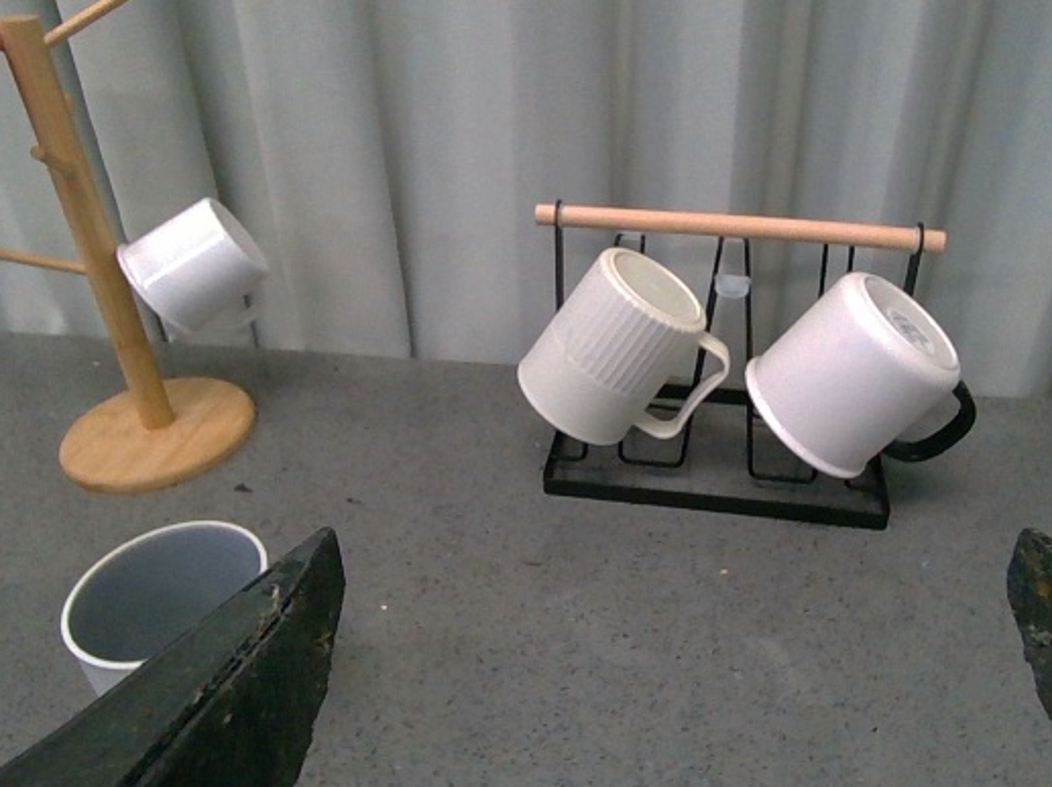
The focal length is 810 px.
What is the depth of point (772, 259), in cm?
58.6
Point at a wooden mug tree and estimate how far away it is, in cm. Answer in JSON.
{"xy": [159, 434], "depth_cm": 58.5}
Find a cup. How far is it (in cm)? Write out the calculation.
Pixel: (629, 322)
Opposite edges: (570, 434), (685, 287)
Apparent size = sqrt((685 - 570)^2 + (434 - 287)^2) = 187 px
True size: about 11.4 cm
Distance from the camera = focal length * true size / apparent size = 810 * 11.4 / 187 = 49.4 cm
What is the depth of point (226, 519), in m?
0.521
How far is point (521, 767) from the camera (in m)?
0.375
